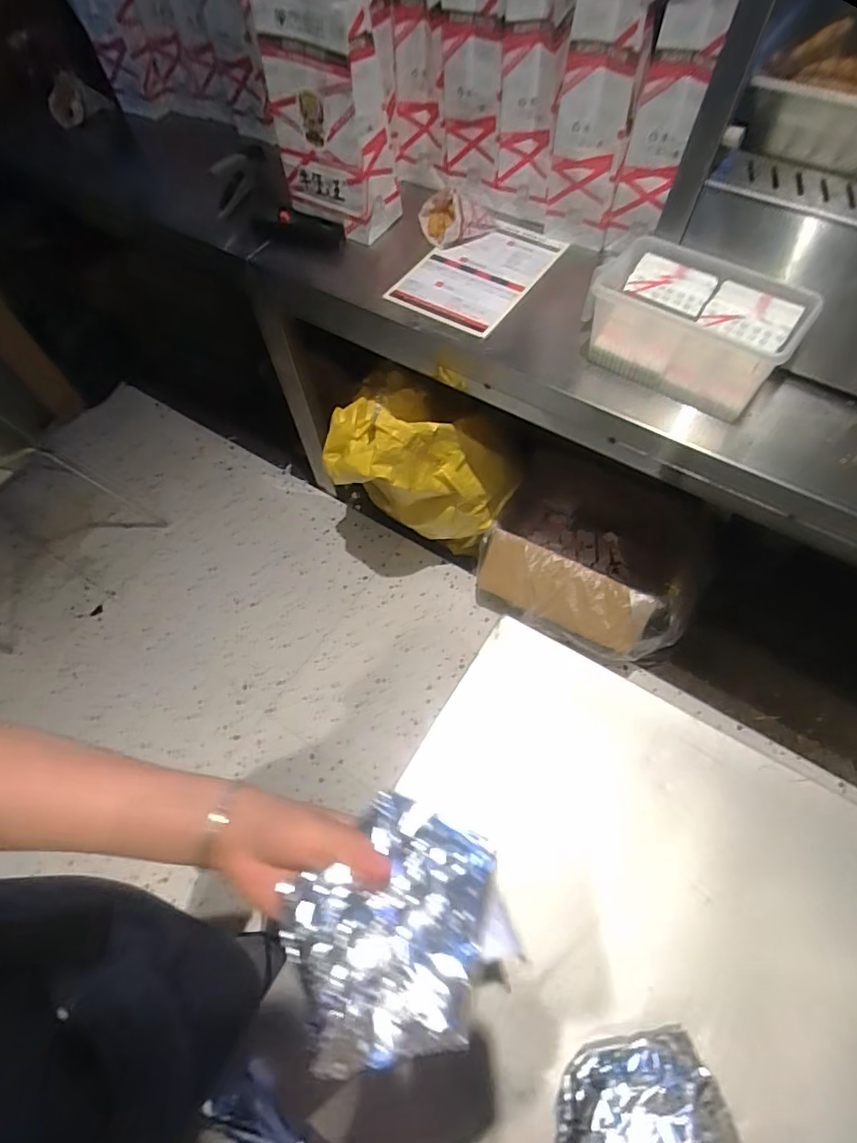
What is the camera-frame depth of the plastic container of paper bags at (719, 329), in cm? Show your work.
Edges: (590, 289), (789, 360)
Real size parallel to the image plane ≈ 31.7 cm
Size in pixels = √((789 − 590)² + (360 − 289)²) = 211 px
Focal length ≈ 560 px
Depth = focal length × real size ÷ size in pixels = 560 × 31.7 ÷ 211 = 84.1 cm
